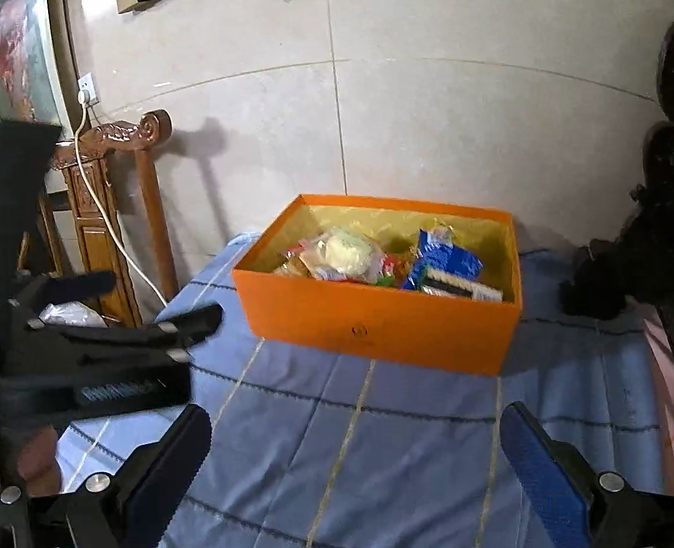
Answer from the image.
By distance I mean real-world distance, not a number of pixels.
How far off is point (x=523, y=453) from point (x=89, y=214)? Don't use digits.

Ninety-one centimetres.

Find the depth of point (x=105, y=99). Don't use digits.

Sixty-seven centimetres.

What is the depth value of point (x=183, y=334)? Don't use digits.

Seventeen centimetres.

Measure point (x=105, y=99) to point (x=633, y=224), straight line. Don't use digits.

One hundred six centimetres.

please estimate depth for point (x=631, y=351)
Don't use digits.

Thirty-eight centimetres.

